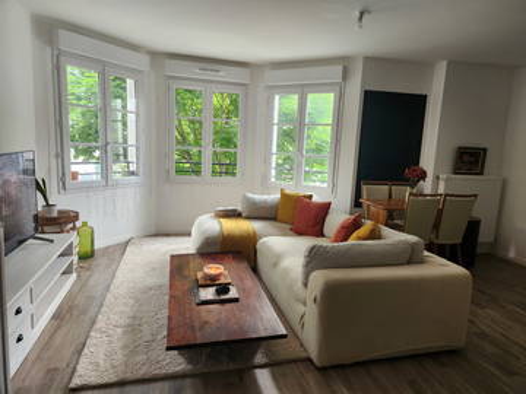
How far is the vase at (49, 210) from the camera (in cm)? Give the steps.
Opposite edges: (40, 210), (57, 210)
Actual size ≈ 16.6 cm
Size in the image = 57 − 40 = 17 px
Focal length ≈ 350 px
Depth = focal length × actual size / size in the image = 350 × 16.6 / 17 = 341.8 cm
